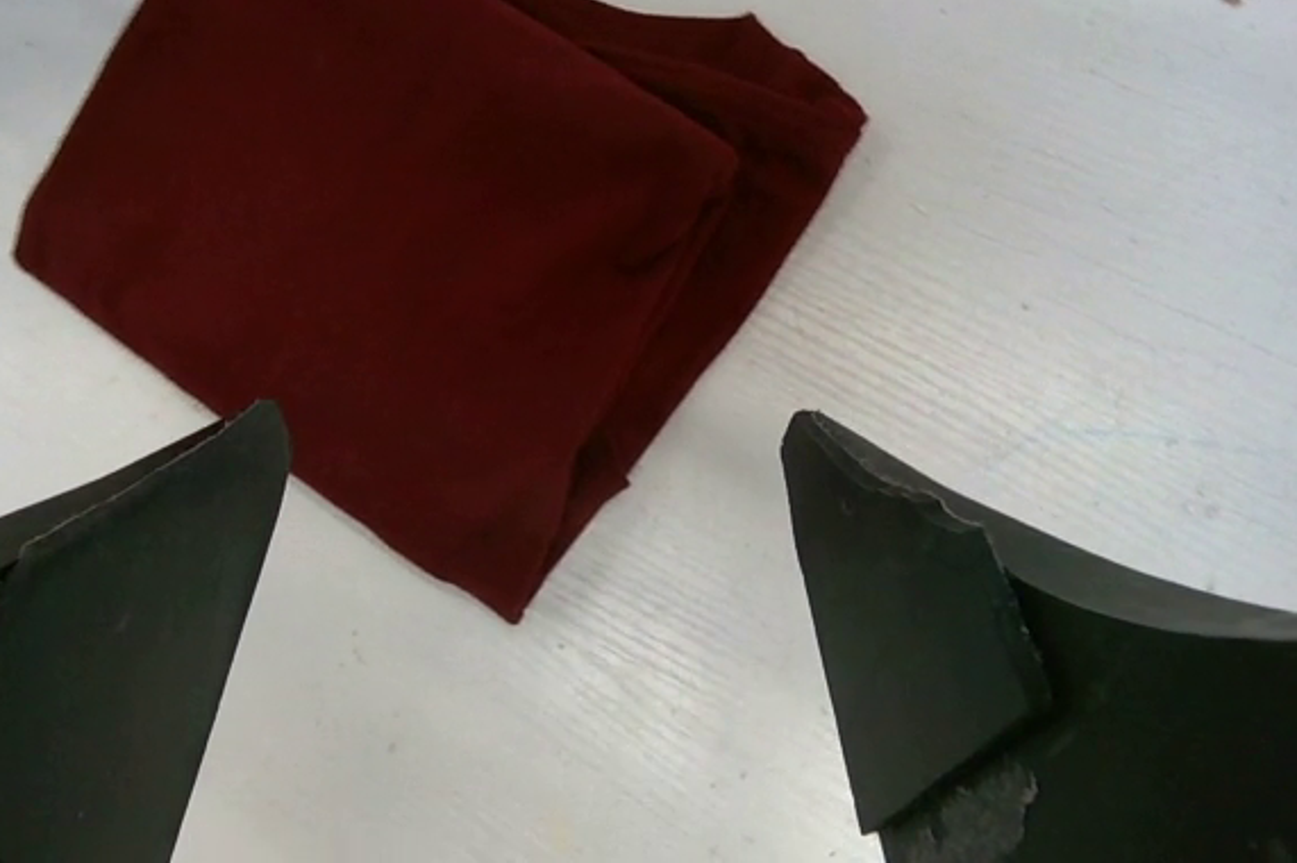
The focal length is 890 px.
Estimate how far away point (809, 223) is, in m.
0.29
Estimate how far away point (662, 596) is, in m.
0.29
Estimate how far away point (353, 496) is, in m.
0.30
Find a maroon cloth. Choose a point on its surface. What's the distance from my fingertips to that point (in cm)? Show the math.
Where the fingertips would meet: pixel (533, 430), depth ≈ 14.9 cm
Maroon cloth: pixel (396, 187), depth ≈ 29.5 cm
Forward = object depth - fingertip depth = 29.5 - 14.9 = 14.6 cm
Right of the fingertips ≈ -5.2 cm
Down from the fingertips ≈ -6.4 cm
Straight-line distance = √(forward² + right² + down²) = √(14.6² + (-5.2)² + (-6.4)²) = 16.8 cm
